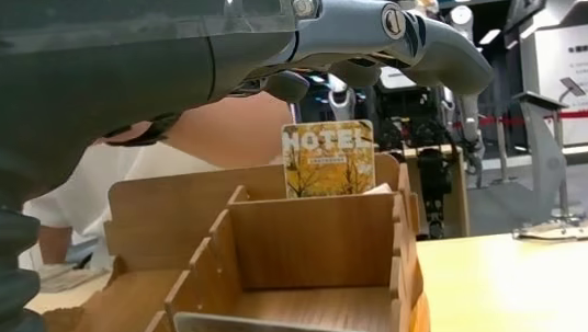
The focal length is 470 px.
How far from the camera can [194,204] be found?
0.311 m

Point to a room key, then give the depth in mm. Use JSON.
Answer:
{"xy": [328, 159], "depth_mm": 277}

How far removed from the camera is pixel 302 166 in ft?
0.926

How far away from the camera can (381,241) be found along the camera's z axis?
25.0 centimetres

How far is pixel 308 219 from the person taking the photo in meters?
0.258

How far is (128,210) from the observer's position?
325mm

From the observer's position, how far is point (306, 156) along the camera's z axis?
0.281 metres

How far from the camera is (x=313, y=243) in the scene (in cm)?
26.1
